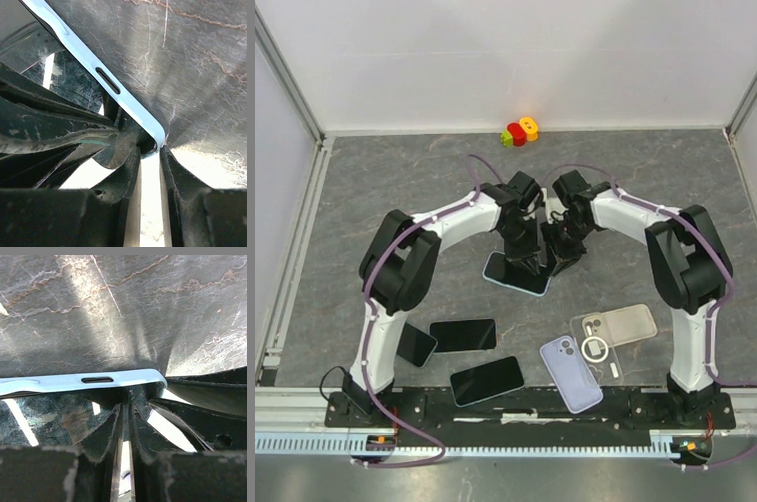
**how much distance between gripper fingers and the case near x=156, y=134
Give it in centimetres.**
1.6 cm

